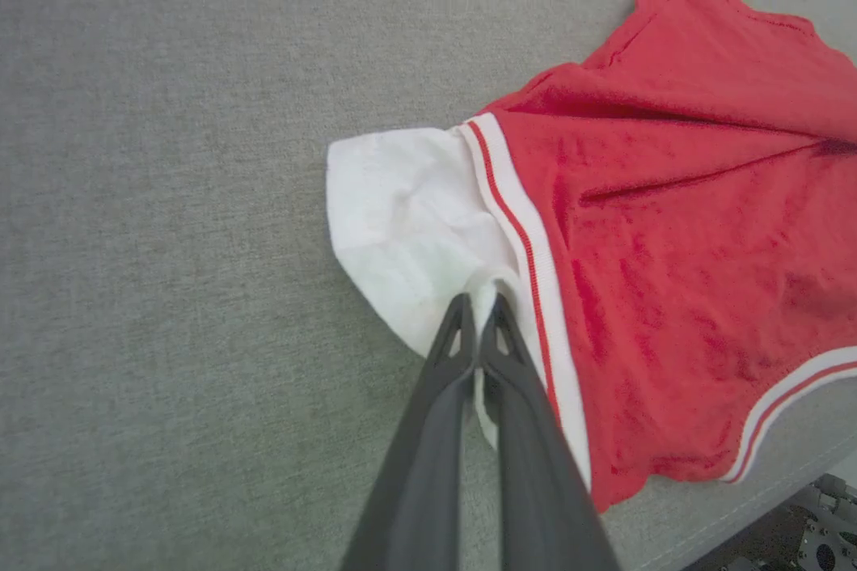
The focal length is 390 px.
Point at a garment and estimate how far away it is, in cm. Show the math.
Pixel: (686, 196)
Edge pixels: (561, 66), (788, 405)
Size in pixels = sqrt((788 - 561)**2 + (405 - 66)**2) = 408 px
Actual size ~ 19.4 cm
Depth = focal length * actual size / size in pixels = 390 * 19.4 / 408 = 18.5 cm
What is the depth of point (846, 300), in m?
0.196
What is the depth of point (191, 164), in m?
0.141
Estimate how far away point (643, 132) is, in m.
0.193
